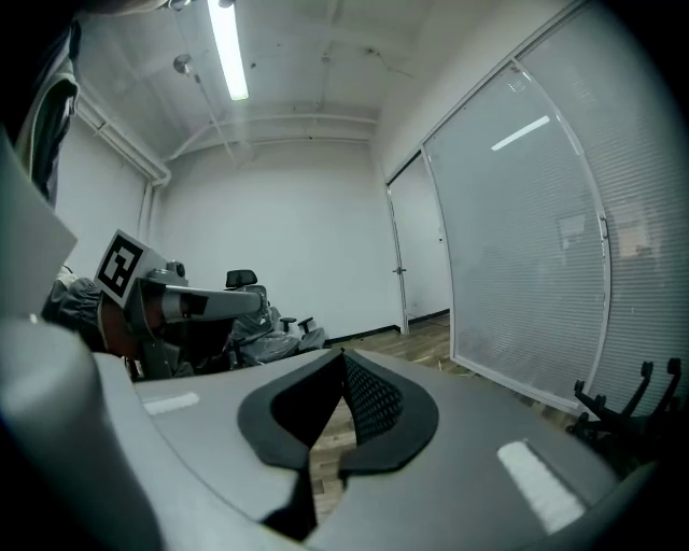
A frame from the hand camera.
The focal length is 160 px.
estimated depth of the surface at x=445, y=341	1.74 meters.
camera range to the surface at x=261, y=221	2.10 meters.
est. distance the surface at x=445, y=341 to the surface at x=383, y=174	2.53 meters.
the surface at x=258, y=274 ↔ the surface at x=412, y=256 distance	2.06 meters.
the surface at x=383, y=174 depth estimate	2.29 meters.
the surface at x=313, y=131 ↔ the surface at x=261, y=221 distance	1.67 meters.
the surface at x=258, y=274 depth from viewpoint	2.05 meters.
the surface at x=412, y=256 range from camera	1.99 meters.
